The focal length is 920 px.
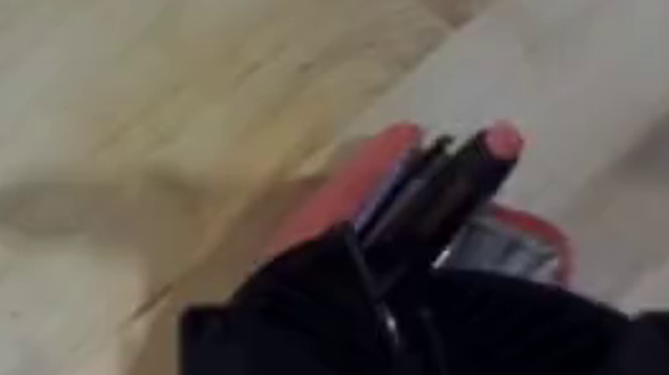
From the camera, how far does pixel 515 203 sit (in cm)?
42.9

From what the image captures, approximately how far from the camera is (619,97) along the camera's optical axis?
0.45 m

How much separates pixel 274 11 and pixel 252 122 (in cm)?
5.4

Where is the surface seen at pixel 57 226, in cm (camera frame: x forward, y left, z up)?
(37.8, 11.7, -1.6)

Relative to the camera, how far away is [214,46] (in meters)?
0.41

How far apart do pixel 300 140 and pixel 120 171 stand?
0.264ft

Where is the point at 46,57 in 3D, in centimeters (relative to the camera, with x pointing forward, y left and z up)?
(39.2, 12.6, 5.8)

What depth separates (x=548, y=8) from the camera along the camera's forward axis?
0.46 m

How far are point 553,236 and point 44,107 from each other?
0.21 meters

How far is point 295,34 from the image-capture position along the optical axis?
16.64 inches

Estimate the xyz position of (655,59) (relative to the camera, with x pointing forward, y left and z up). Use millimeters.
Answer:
(462, -144, 58)

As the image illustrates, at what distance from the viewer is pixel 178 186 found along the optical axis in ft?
1.29

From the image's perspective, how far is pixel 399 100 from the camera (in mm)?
428

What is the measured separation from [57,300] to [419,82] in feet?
0.62

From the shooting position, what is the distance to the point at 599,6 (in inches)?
18.15

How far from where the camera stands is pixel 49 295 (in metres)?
0.37
